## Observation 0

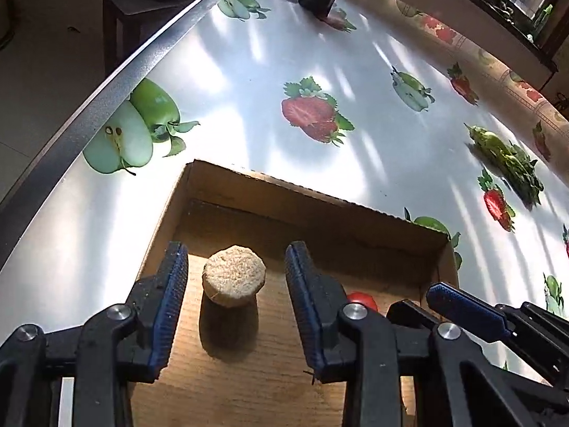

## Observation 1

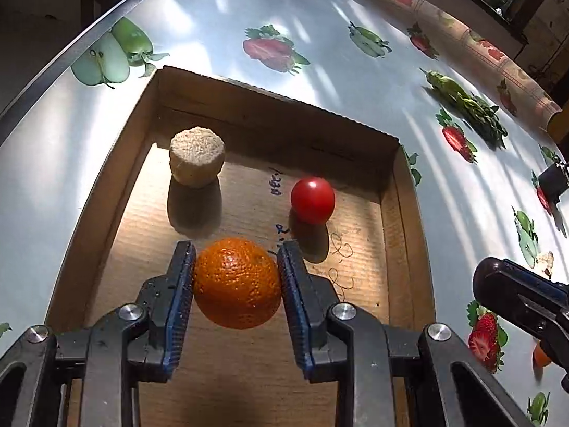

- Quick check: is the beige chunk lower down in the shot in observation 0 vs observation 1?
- Yes
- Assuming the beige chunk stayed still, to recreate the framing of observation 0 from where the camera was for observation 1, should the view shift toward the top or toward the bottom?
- Toward the top
